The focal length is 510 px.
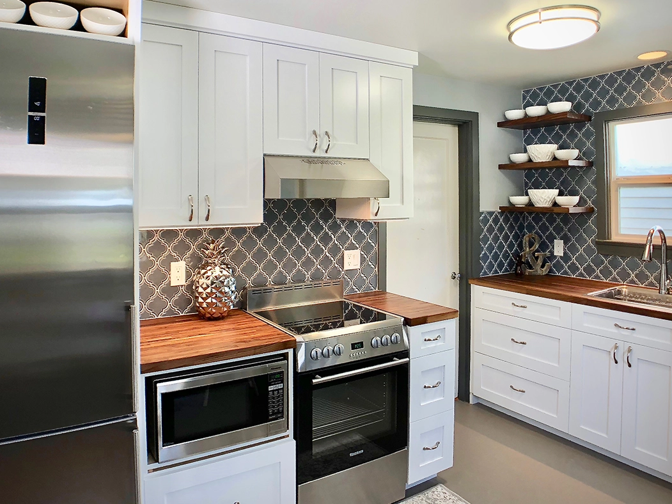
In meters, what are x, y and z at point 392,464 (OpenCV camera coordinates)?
(0.27, 1.04, 2.51)

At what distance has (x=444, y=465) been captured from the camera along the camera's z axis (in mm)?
2745

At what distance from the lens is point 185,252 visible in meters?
2.55

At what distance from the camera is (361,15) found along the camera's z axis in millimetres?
2359

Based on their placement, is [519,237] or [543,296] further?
[519,237]

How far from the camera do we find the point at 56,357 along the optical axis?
1.58 meters

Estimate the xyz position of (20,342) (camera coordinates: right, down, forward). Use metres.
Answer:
(-0.96, 0.28, 1.53)

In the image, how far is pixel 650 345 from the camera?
2.73 m

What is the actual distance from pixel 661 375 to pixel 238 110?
253 centimetres

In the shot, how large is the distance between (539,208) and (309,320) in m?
1.90

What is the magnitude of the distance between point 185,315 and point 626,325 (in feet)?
7.76

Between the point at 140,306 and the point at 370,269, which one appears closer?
the point at 140,306

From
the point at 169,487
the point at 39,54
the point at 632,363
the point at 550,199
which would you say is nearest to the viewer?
the point at 39,54

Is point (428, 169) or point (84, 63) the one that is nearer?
point (84, 63)

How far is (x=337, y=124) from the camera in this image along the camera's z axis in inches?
105

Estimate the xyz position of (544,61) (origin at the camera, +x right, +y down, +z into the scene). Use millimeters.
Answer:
(1272, -1163, 3158)

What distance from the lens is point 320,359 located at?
2206 millimetres

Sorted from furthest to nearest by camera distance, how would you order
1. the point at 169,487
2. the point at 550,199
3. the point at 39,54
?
the point at 550,199, the point at 169,487, the point at 39,54

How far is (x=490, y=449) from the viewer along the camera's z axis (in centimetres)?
310

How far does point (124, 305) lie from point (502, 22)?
2119mm

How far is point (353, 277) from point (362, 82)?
114 centimetres

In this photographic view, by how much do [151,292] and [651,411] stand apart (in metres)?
2.67

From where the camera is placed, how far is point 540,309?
3.24 metres
